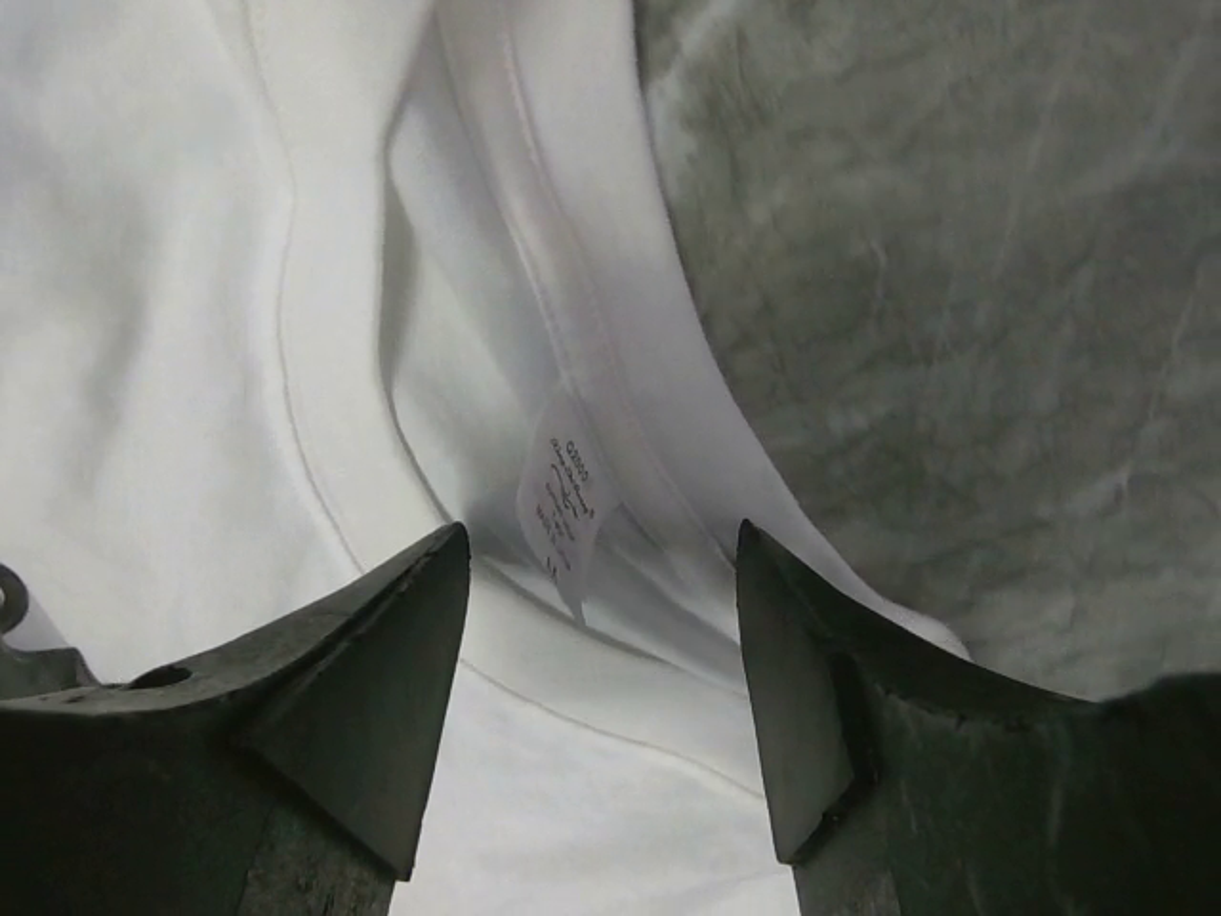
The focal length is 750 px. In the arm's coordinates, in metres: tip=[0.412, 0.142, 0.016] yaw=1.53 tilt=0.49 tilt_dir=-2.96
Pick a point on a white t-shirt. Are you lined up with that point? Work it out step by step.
White t-shirt: pixel (332, 247)
Spot straight below the gripper: (601, 541)
Gap right in the image ≈ -0.047 m
Gap up in the image ≈ 0.058 m
Image right, in the arm's axes = (cos(yaw), sin(yaw)) = (cos(1.53), sin(1.53)) = (0.041, 0.999)
Image up, in the arm's axes = (-sin(yaw), cos(yaw)) = (-0.999, 0.041)
Move = gap right × image right + gap up × image up = -0.047 × (0.041, 0.999) + 0.058 × (-0.999, 0.041) = (-0.060, -0.045) m
Target = tip + move = (0.412, 0.142) + (-0.060, -0.045) = (0.352, 0.097) m
Distance to move = √((-0.060)² + (-0.045)²) = 0.075 m
Lined up (within 0.02 m)? 0.075 ≥ 0.02, so no
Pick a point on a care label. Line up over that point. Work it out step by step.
Care label: pixel (565, 495)
Spot straight below the gripper: (601, 541)
Gap right in the image ≈ -0.006 m
Gap up in the image ≈ 0.011 m
Image right, in the arm's axes = (cos(yaw), sin(yaw)) = (cos(1.53), sin(1.53)) = (0.041, 0.999)
Image up, in the arm's axes = (-sin(yaw), cos(yaw)) = (-0.999, 0.041)
Move = gap right × image right + gap up × image up = -0.006 × (0.041, 0.999) + 0.011 × (-0.999, 0.041) = (-0.011, -0.006) m
Target = tip + move = (0.412, 0.142) + (-0.011, -0.006) = (0.401, 0.136) m
Distance to move = √((-0.011)² + (-0.006)²) = 0.013 m
Lined up to begin with (within 0.02 m)? 0.013 < 0.02, so yes
